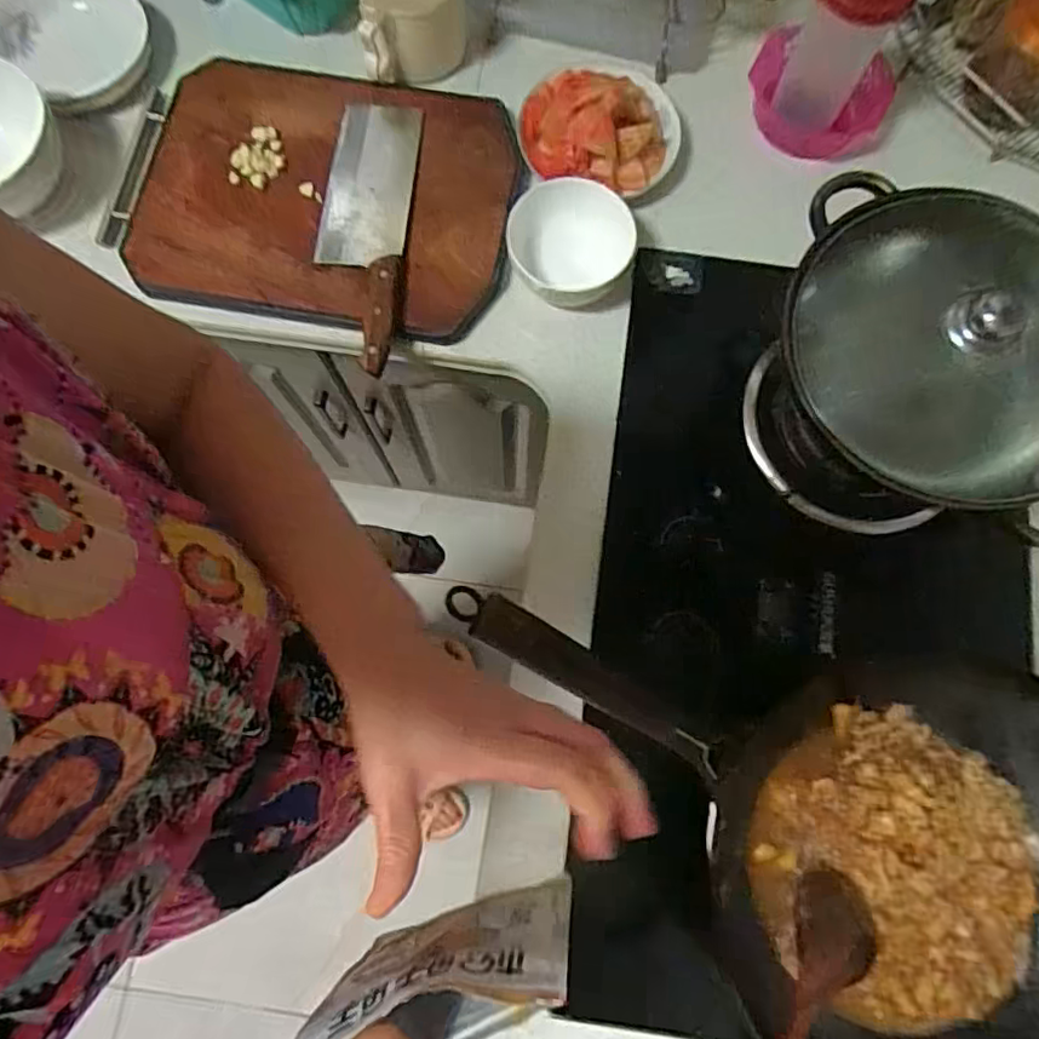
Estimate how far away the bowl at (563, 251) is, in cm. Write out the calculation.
Endpoints: (506, 243), (637, 243)
Physical size ≈ 13.2 cm
Apparent size = 637 − 506 = 131 px
Focal length ≈ 680 px
Distance = focal length × physical size ÷ apparent size = 680 × 13.2 ÷ 131 = 68.5 cm
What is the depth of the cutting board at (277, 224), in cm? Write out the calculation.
Endpoints: (144, 171), (505, 230)
Physical size ≈ 38.9 cm
Apparent size = √((505 − 144)² + (230 − 171)²) = 366 px
Distance = focal length × physical size ÷ apparent size = 680 × 38.9 ÷ 366 = 72.3 cm
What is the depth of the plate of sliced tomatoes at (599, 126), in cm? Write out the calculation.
Endpoints: (518, 133), (681, 133)
Physical size ≈ 17.6 cm
Apparent size = 681 − 518 = 163 px
Distance = focal length × physical size ÷ apparent size = 680 × 17.6 ÷ 163 = 73.4 cm
